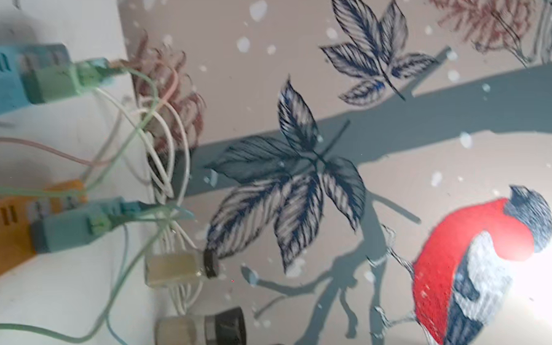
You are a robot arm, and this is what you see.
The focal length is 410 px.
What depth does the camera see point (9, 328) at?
0.314 m

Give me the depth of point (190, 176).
0.778 m

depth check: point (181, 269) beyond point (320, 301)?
nope

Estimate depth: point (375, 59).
0.739 m

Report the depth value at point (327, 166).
0.759 m

